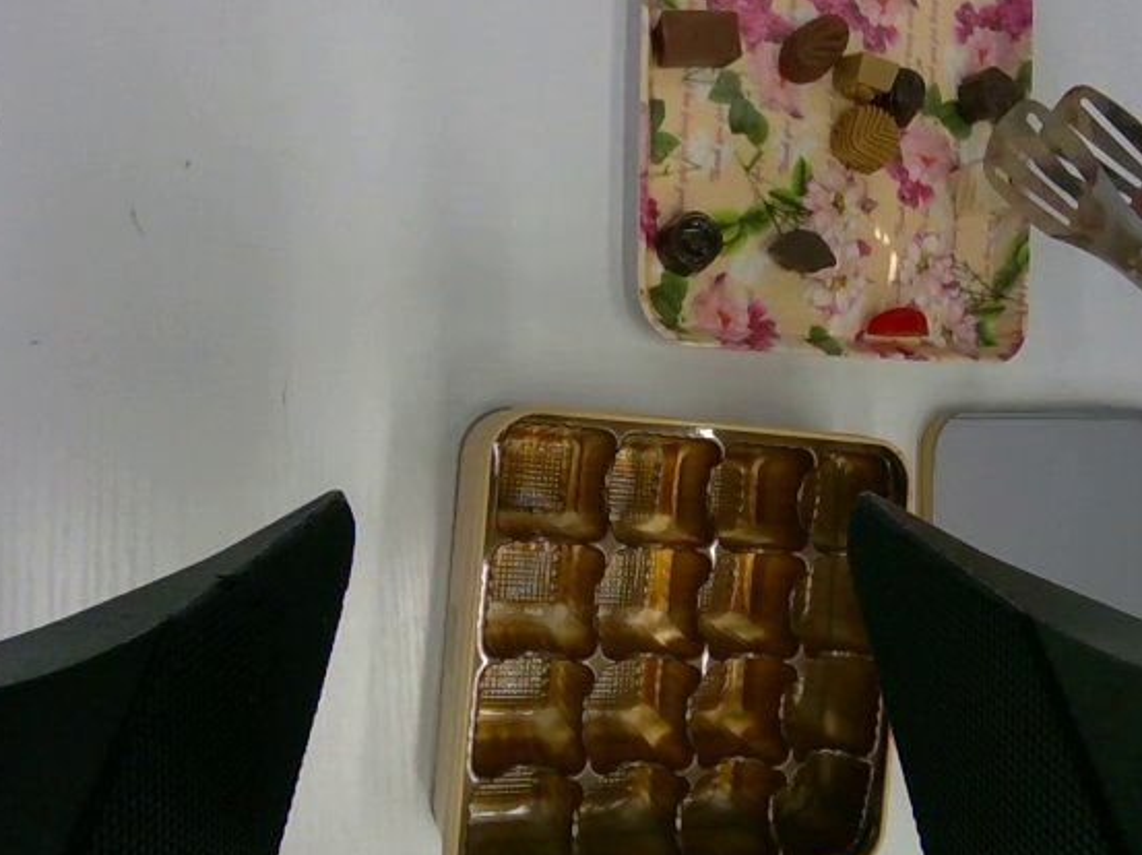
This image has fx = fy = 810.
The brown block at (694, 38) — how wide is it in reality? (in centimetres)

2.3 cm

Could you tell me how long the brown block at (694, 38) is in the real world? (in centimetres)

3.8 cm

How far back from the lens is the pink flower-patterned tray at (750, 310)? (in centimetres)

37.2 cm

